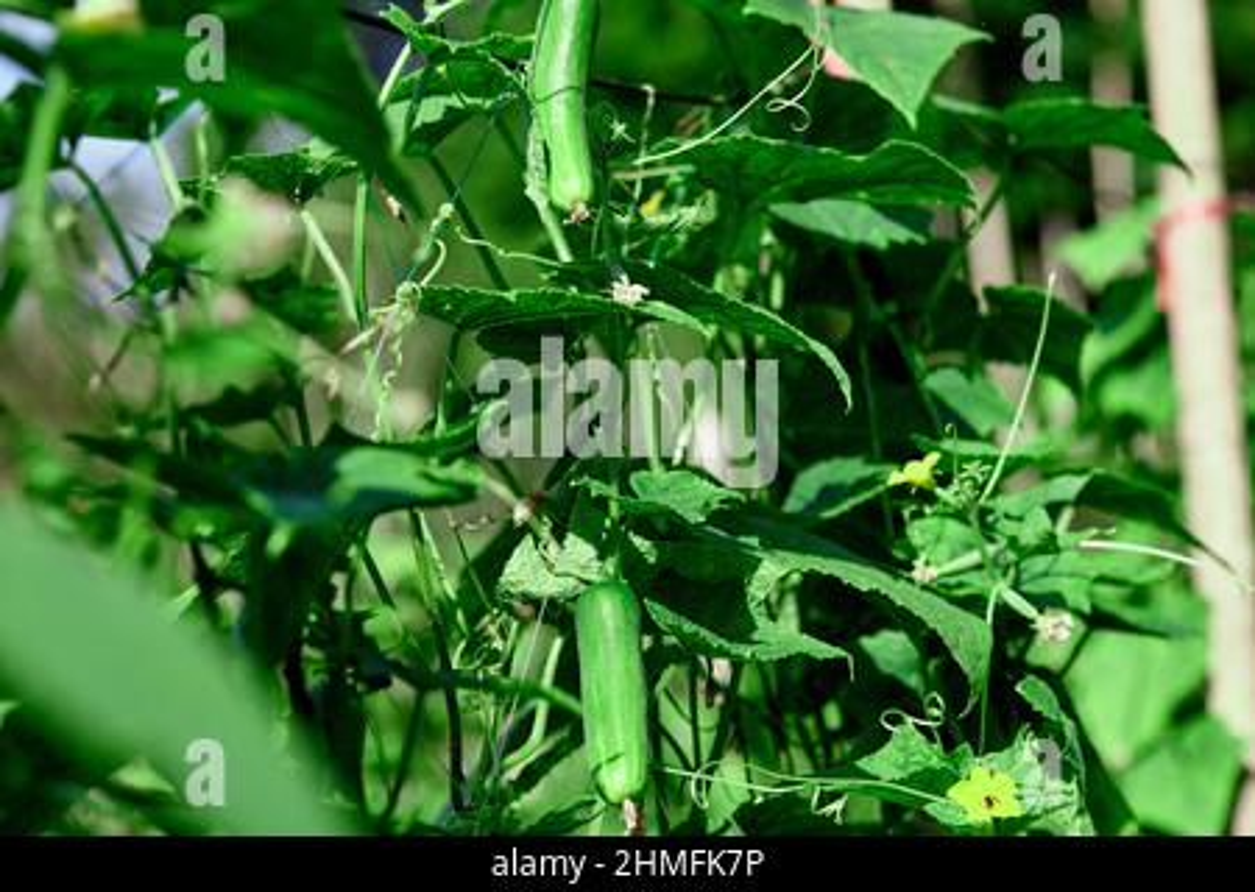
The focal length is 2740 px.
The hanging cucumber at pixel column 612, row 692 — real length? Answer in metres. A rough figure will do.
It comes to about 0.1 metres.
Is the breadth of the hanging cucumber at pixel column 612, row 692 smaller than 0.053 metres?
yes
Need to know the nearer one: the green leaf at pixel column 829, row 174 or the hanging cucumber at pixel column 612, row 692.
The hanging cucumber is the nearer one.
